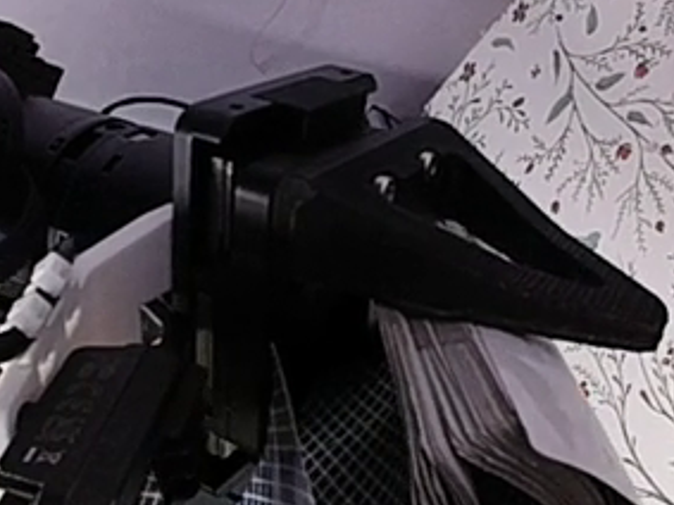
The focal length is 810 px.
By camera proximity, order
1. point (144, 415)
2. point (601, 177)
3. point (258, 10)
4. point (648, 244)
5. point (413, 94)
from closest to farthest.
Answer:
1. point (144, 415)
2. point (648, 244)
3. point (601, 177)
4. point (258, 10)
5. point (413, 94)

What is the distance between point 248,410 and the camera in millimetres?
177

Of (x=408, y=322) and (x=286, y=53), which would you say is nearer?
(x=408, y=322)

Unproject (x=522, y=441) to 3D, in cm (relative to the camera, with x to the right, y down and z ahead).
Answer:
(3.0, 3.0, 12.4)

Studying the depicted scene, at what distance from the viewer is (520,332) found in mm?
157

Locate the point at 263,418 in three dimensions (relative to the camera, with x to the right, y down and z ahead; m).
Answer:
(-0.016, 0.037, 0.177)

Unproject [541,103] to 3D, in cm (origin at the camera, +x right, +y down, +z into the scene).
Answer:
(13.9, -10.2, 53.6)

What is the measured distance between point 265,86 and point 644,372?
28.9cm

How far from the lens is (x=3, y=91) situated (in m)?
0.19

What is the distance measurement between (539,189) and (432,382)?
38.8cm

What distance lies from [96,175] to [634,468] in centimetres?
29.6

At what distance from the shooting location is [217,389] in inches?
7.06

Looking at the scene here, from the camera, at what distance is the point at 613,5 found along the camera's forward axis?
50.8cm

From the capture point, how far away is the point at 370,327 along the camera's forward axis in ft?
0.58

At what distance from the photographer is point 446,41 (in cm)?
69.8

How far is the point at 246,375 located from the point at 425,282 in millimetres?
46

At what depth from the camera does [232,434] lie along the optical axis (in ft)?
0.60

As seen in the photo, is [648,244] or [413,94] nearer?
[648,244]

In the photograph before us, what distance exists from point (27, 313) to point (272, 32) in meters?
0.57

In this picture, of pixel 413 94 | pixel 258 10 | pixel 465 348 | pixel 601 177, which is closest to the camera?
pixel 465 348

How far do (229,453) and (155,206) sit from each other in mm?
64

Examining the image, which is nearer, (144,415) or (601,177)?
(144,415)

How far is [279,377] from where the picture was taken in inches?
6.73
